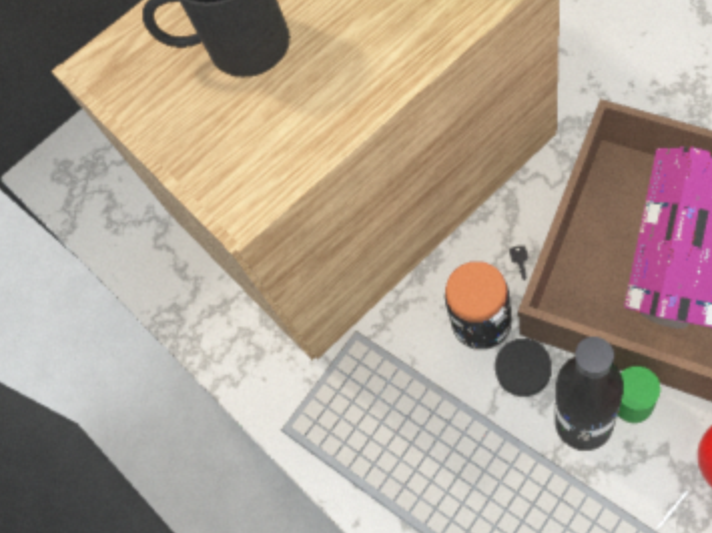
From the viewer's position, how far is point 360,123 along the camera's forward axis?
814 mm

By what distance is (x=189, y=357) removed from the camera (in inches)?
42.70

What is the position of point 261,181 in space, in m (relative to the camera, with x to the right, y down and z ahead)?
(-0.077, -0.071, 0.809)

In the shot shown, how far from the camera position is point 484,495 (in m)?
0.958

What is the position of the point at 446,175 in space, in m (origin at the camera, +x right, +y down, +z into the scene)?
(0.090, -0.092, 0.969)

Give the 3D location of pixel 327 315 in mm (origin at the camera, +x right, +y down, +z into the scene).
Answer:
(-28, 49, 997)

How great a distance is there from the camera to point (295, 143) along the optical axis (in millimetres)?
817

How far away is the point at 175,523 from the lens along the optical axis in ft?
5.493

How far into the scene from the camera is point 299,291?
0.914 metres

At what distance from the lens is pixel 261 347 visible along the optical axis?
1074mm

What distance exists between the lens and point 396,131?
32.82 inches

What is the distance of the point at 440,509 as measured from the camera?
958 mm
